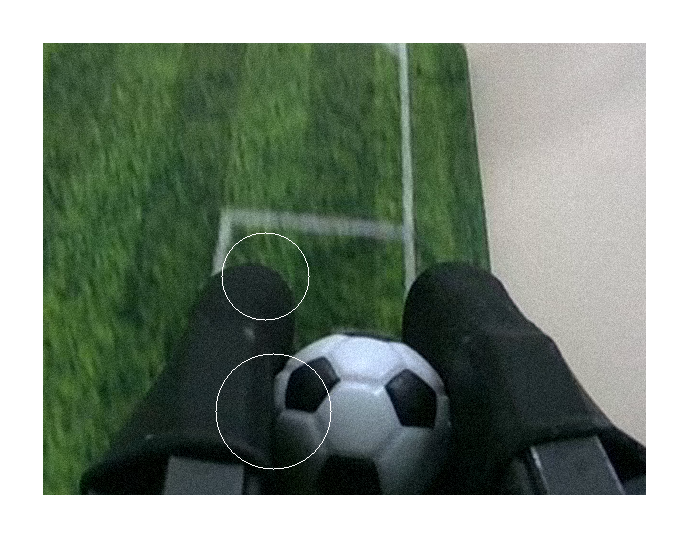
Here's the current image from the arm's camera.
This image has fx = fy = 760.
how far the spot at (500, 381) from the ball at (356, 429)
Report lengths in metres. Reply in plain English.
The direct distance between the spot at (500, 381) and the ball at (356, 429) works out to 0.016 meters.

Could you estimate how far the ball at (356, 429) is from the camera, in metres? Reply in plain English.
The z-distance from the camera to the ball at (356, 429) is 0.078 meters.

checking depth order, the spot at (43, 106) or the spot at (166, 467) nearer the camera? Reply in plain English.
In the comparison between the spot at (43, 106) and the spot at (166, 467), the closer to the camera is the spot at (166, 467).

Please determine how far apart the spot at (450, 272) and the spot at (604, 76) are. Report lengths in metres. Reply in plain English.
Measured in 3D, the distance from the spot at (450, 272) to the spot at (604, 76) is 0.089 meters.

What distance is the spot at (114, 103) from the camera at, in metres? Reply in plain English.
In camera coordinates, the spot at (114, 103) has a depth of 0.130 meters.

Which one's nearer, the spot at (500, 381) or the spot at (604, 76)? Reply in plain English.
For the spot at (500, 381) versus the spot at (604, 76), closer to the camera is the spot at (500, 381).

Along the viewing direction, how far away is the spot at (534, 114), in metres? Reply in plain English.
The camera sees the spot at (534, 114) at a depth of 0.149 meters.

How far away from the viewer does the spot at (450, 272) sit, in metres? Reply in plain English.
The spot at (450, 272) sits 0.091 meters from the camera.

